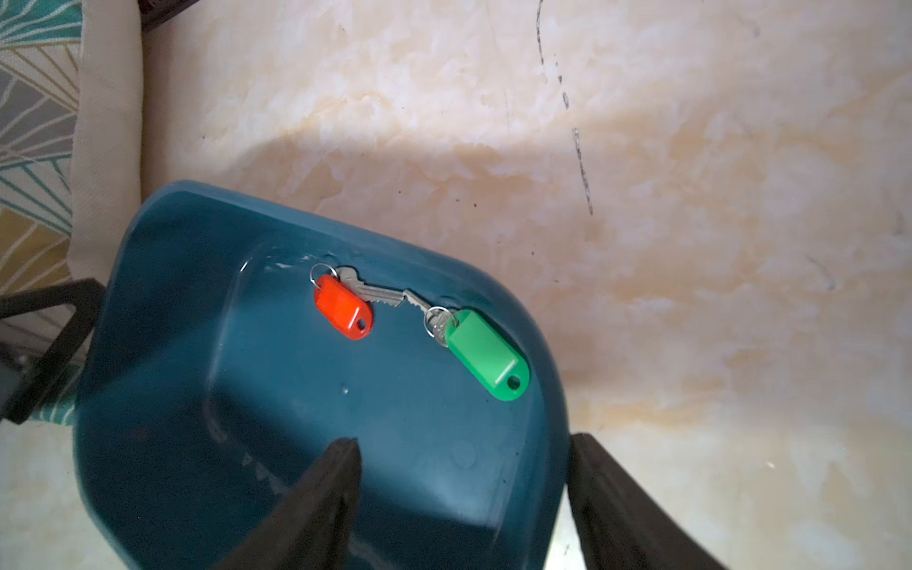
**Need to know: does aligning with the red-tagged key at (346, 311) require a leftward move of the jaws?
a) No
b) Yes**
b)

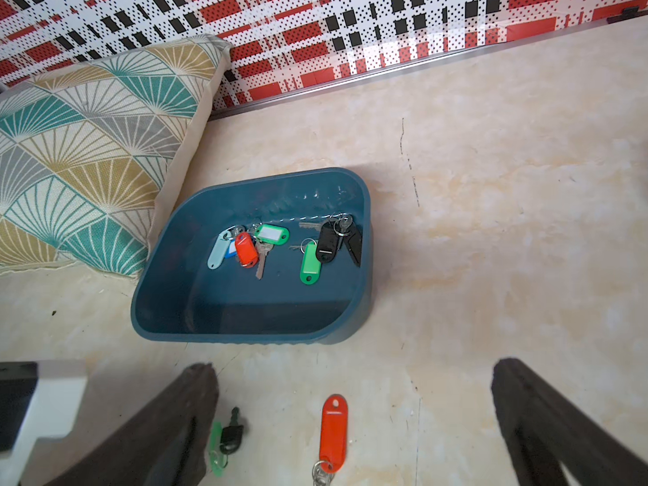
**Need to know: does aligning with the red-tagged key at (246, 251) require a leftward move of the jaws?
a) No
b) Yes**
b)

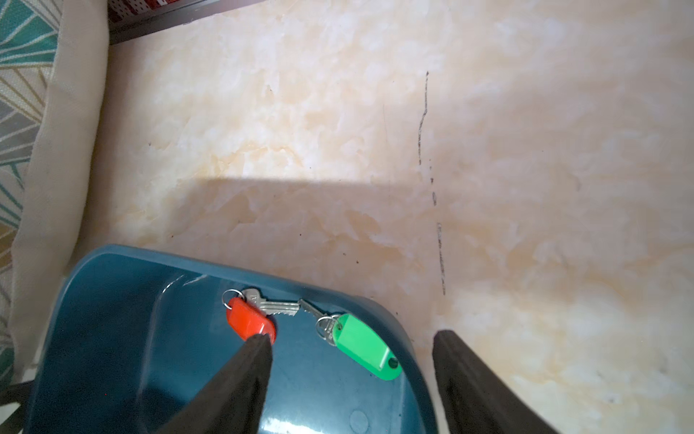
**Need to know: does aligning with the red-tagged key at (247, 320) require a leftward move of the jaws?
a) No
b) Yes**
b)

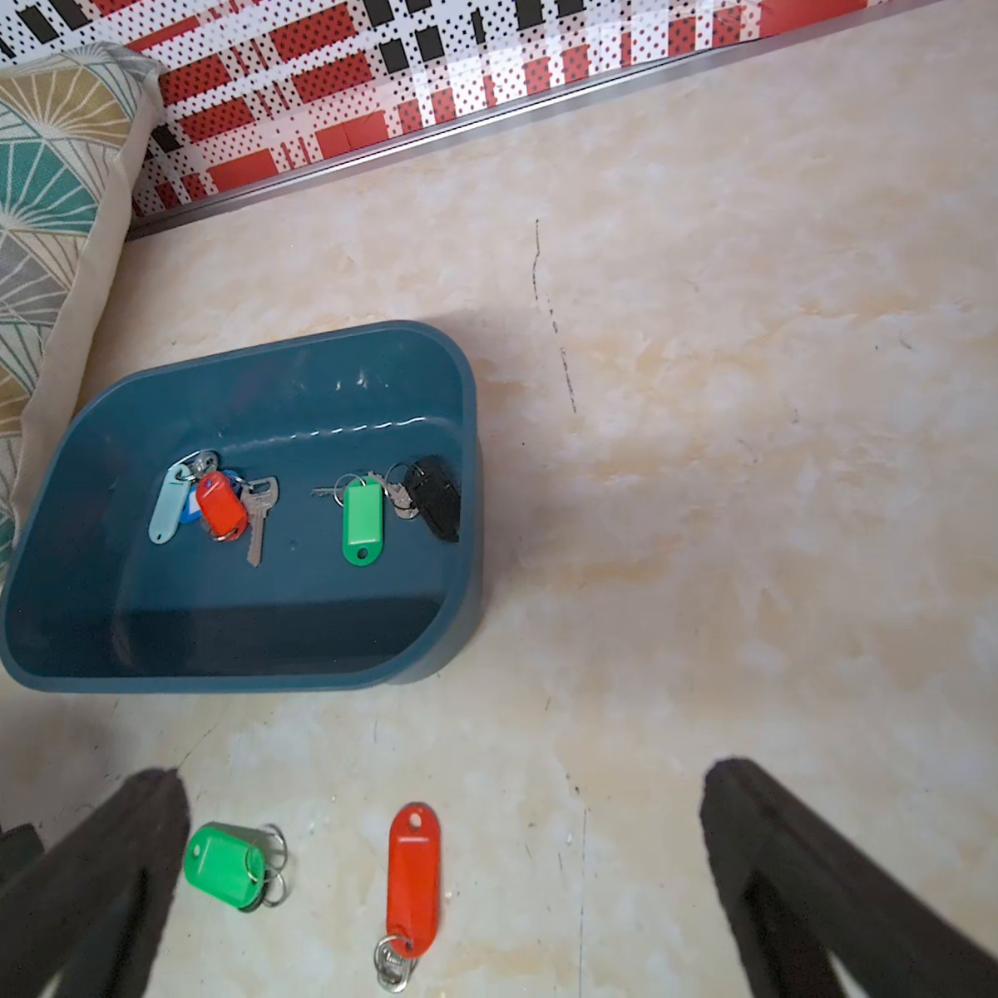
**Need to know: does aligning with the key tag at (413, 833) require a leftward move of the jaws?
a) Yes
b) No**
a)

